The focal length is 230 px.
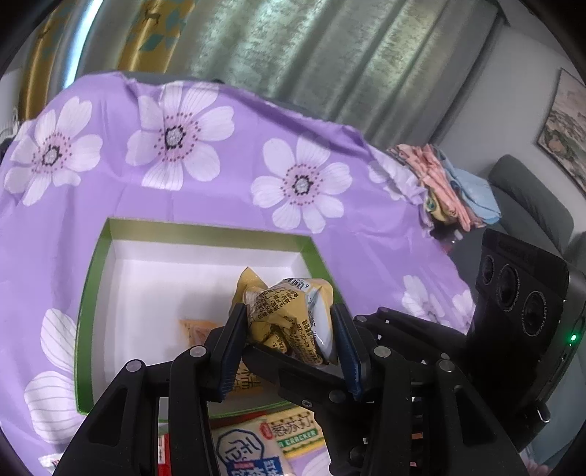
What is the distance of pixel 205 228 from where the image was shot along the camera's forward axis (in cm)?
23.0

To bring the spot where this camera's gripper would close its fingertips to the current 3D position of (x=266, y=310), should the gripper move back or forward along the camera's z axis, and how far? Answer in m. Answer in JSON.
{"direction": "back", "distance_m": 0.023}

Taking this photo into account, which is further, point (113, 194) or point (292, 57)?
point (292, 57)

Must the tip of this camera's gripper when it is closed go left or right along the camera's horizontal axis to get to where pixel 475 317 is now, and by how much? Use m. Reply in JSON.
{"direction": "right", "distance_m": 0.133}

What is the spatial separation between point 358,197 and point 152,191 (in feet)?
1.429

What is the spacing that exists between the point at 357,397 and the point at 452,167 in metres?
0.797

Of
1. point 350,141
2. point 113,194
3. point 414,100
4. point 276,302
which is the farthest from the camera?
point 414,100

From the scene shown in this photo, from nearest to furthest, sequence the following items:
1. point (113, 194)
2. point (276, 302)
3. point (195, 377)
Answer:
point (195, 377) → point (276, 302) → point (113, 194)

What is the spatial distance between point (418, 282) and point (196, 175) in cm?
54.1

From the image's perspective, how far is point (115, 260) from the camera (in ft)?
0.682

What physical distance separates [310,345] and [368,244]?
0.418 meters

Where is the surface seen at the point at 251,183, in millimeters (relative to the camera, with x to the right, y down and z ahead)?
(-77, -129, 422)

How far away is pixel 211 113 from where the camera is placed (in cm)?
33.7

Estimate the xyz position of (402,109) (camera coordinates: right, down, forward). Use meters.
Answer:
(0.567, -0.709, 0.878)

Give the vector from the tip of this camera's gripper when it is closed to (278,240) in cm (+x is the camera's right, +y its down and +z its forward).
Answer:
(-1.5, -4.6, 15.1)

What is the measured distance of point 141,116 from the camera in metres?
0.269

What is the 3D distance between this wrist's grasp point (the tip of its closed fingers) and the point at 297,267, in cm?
18.4

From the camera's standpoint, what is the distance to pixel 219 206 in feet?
1.223

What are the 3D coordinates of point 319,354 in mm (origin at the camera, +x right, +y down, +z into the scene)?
(14, 50, 100)

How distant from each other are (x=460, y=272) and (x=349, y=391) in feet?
2.392

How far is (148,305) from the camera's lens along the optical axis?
199 mm

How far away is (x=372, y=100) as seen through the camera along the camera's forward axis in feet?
2.653

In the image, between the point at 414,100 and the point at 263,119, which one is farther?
the point at 414,100

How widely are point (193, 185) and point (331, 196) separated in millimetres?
294

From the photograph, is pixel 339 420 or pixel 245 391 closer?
pixel 339 420

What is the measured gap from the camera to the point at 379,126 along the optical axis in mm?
925

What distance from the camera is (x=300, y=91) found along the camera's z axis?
71.8cm
